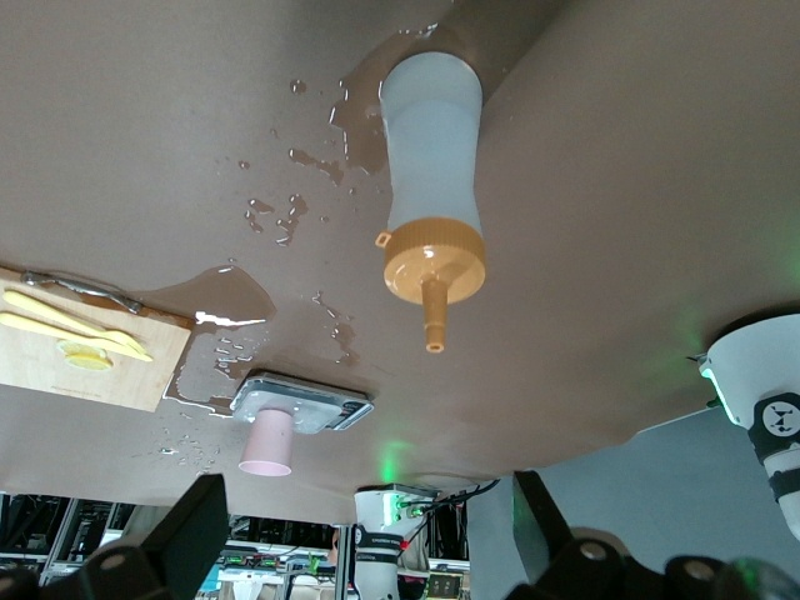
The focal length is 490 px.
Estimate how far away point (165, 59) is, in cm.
32.0
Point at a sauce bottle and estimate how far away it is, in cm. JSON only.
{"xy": [431, 188], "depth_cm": 25.2}
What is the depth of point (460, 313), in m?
0.579
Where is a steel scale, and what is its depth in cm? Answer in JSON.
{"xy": [305, 404], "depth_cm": 72.9}
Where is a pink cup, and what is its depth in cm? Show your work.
Pixel: (268, 444)
Endpoints: (264, 475), (269, 409)
Apparent size = √((269 − 264)² + (475 − 409)²) = 66 px
Physical size ≈ 9.8 cm
Depth = focal length × physical size / apparent size = 490 × 9.8 / 66 = 72.8 cm
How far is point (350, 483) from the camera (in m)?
1.319
